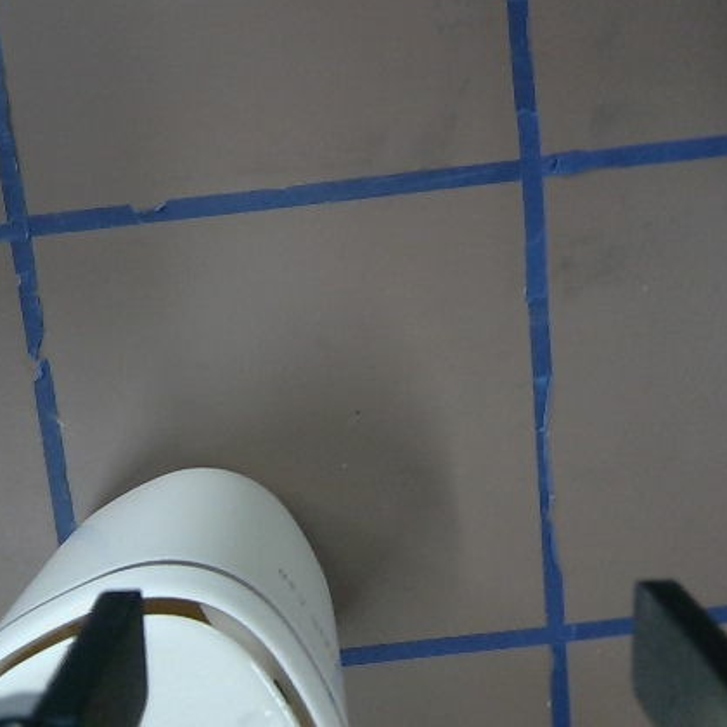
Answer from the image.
Tell me the distance between the camera and the can located at (x=199, y=591).

Roughly 26.2 centimetres from the viewpoint.

How far should the hand move laterally to line up with the can located at (x=199, y=591)?

Just about 5.3 centimetres left.

